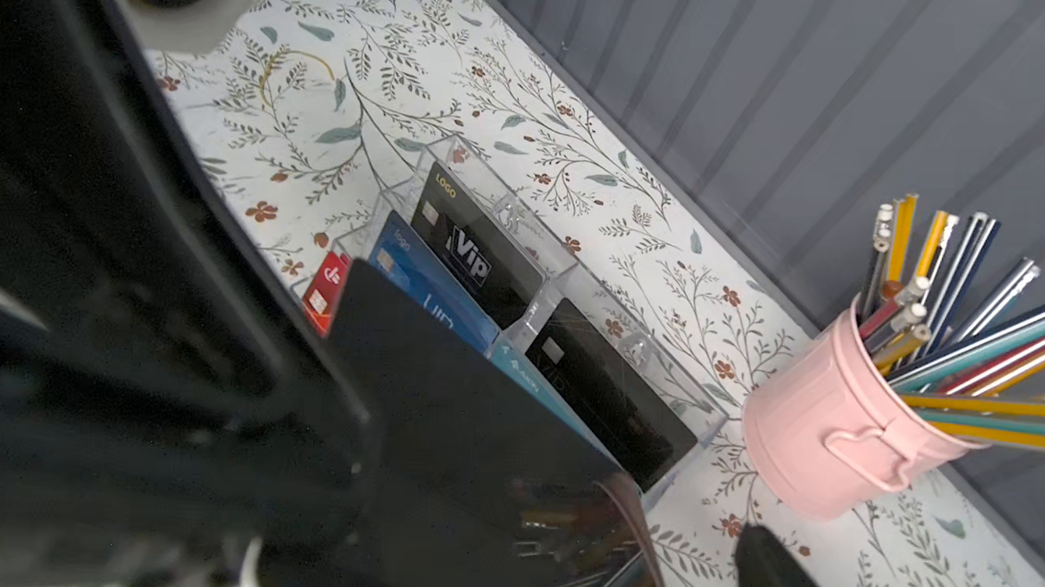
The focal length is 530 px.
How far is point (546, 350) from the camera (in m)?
0.265
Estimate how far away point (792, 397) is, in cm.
32.6
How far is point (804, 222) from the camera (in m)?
0.481
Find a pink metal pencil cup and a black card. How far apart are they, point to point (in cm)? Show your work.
Pink metal pencil cup: at (841, 446), depth: about 29.8 cm
Black card: at (597, 381), depth: about 25.3 cm
Offset in the image plane: about 14.8 cm
Depth offset = 29.8 - 25.3 = 4.5 cm
Distance = sqrt(offset in the image plane^2 + depth offset^2) = sqrt(14.8^2 + 4.5^2) = 15.5 cm
